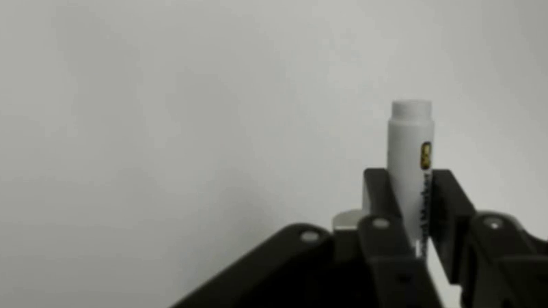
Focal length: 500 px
> Checking: how far is the barrel at pixel [410, 145] from my camera right now?
6.1 inches
> does the surface at [85, 176] sit further than 22 inches away from the lens
No
> How far is the surface at [46, 209] from me, looking through this camera?
12.9 inches
> Given 7 inches, is the surface at [516, 50] nearer the camera than that?
No
> What's the as-the-crow-flies distance from the surface at [519, 69] to the surface at [516, 50]?
0.5 inches
> At what distance from the camera does the surface at [52, 94] appear?
13.0 inches
> What's the depth to the surface at [38, 263]?
12.8 inches
> Depth reading at the surface at [290, 139]?
13.4 inches
